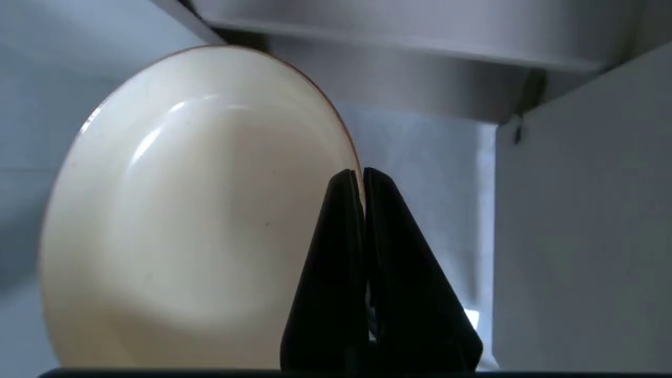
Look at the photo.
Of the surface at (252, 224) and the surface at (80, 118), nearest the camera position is the surface at (252, 224).
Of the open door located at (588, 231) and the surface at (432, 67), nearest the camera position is the open door located at (588, 231).
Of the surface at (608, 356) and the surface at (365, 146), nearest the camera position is the surface at (608, 356).
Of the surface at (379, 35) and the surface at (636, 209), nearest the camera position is the surface at (636, 209).
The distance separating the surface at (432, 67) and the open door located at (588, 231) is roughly 36.4 cm.
